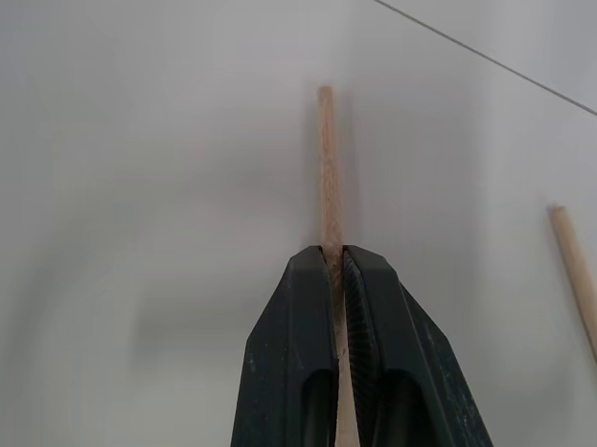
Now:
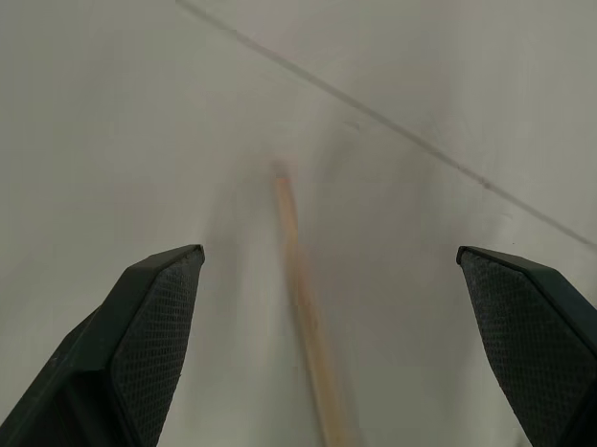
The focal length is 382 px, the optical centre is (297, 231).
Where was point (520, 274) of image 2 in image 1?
on the gripper
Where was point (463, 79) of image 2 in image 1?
out of view
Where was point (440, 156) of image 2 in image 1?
out of view
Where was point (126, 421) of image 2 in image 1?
on the gripper
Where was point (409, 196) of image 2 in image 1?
out of view
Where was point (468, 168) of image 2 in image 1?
out of view
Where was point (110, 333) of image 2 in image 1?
on the gripper
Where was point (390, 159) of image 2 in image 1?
out of view
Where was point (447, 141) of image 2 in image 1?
out of view
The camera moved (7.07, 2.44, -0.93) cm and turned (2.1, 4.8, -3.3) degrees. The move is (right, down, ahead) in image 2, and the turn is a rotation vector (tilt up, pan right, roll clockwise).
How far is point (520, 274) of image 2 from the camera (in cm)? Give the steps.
In image 1: it moves with the camera, so can't triangulate
Estimated depth ≈ 7.4 cm
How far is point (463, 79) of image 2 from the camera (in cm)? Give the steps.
In image 1: out of view, so can't triangulate
Estimated depth ≈ 16.1 cm
